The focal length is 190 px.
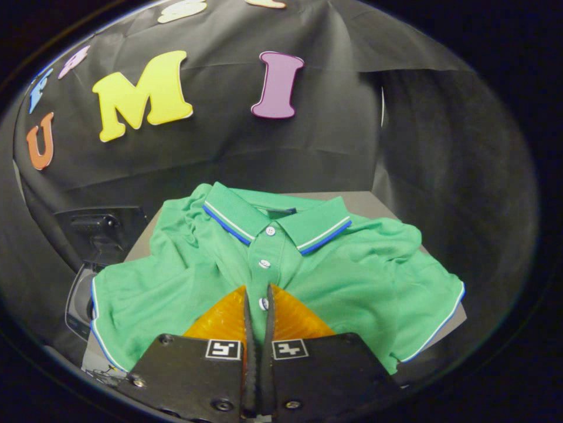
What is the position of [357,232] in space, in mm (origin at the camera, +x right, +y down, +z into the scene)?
(85, 27, 196)

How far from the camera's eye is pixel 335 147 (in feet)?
1.965

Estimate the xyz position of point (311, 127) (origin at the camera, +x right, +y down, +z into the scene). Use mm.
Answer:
(106, -319, 570)

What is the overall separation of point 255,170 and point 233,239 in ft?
1.687

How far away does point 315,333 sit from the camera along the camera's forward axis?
0.249 feet

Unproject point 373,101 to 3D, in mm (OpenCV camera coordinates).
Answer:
(316, -410, 461)

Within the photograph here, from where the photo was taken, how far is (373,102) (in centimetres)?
46.2

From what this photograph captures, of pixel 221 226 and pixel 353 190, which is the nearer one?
pixel 221 226

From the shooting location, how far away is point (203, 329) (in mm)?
72

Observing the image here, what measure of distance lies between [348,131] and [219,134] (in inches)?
16.71

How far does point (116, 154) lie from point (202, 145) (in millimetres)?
340

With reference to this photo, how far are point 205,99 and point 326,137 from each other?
0.416 meters

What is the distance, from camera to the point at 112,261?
341 millimetres

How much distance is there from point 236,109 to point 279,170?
0.966 ft

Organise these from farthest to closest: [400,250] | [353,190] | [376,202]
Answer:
1. [353,190]
2. [376,202]
3. [400,250]

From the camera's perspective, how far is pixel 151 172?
0.541m

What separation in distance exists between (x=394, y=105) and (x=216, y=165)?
648mm

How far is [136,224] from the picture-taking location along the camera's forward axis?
297 millimetres

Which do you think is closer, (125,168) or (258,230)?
(258,230)

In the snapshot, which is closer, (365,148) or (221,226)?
(221,226)

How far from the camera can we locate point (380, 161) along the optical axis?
57.4 centimetres

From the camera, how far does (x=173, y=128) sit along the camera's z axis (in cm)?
47.1

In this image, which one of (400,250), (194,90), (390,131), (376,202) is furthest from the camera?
(390,131)
